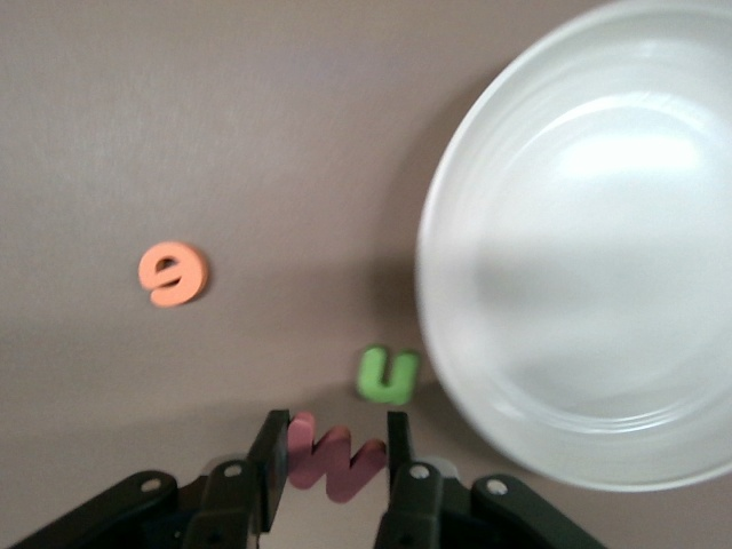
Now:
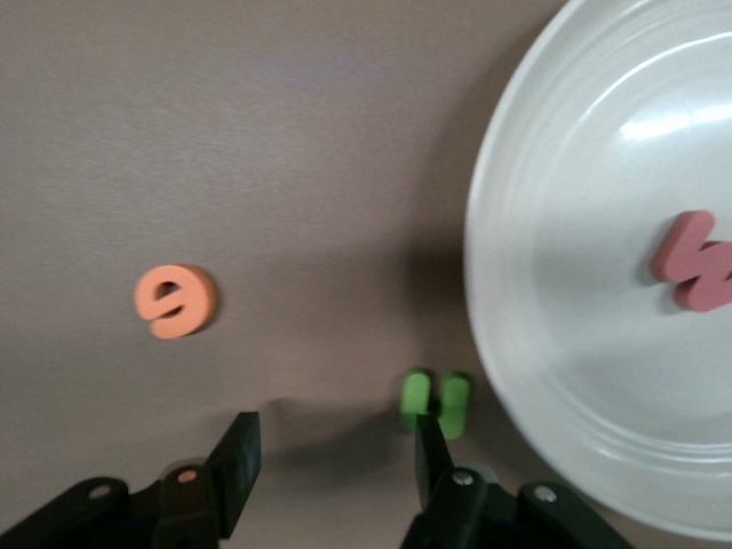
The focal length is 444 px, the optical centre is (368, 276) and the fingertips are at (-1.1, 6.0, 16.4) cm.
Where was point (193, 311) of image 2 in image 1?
[188, 284]
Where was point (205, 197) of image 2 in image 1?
[205, 186]
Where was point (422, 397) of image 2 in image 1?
[377, 370]
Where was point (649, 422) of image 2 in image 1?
[561, 400]
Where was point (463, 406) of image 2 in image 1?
[411, 378]
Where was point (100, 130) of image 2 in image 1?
[117, 120]
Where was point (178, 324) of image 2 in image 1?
[175, 294]
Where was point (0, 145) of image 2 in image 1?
[25, 125]
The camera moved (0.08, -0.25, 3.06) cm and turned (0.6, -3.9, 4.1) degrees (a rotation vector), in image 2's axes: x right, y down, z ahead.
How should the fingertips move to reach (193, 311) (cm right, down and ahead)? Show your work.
Same point in image 1: (188, 284)
Lens distortion: small
Corrected for the turn = (188, 284) rotated by (-0.6, 3.9, -4.1) degrees = (223, 300)
Shift in x = 223 - 193 = 30 px
Pixels from centre = 223 - 368 = -145 px
Depth = (focal length * move right - pixels from centre * move ahead) / shift = (444 * 0.08 - (-145) * 3.06) / 30 = (35.52 - (-443.7)) / 30 = 479.22 / 30 = 16.0 cm
Right of the camera = (x - centre x) * depth / focal length = (193 - 368) * 16.0 / 444 = -6.3 cm
Down from the camera = (y - centre y) * depth / focal length = (311 - 276) * 16.0 / 444 = 1.3 cm
Offset = (right, down, depth) - fingertips = (-6.3, 1.3, 16.0) - (-1.1, 6.0, 16.4) = (-5.2, -4.7, -0.4) cm
If I closed now, would that point be between the fingertips? no
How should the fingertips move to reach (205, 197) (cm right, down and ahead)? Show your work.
Same point in image 1: (205, 186)
Lens distortion: small
Corrected for the turn = (205, 186) rotated by (-0.6, 3.9, -4.1) degrees = (233, 203)
Shift in x = 233 - 205 = 28 px
Pixels from centre = 233 - 368 = -135 px
Depth = (focal length * move right - pixels from centre * move ahead) / shift = (444 * 0.08 - (-135) * 3.06) / 28 = (35.52 - (-413.1)) / 28 = 448.62 / 28 = 16.0 cm
Right of the camera = (x - centre x) * depth / focal length = (205 - 368) * 16.0 / 444 = -5.9 cm
Down from the camera = (y - centre y) * depth / focal length = (197 - 276) * 16.0 / 444 = -2.8 cm
Offset = (right, down, depth) - fingertips = (-5.9, -2.8, 16.0) - (-1.1, 6.0, 16.4) = (-4.8, -8.8, -0.4) cm
If I closed now, would that point be between the fingertips? no
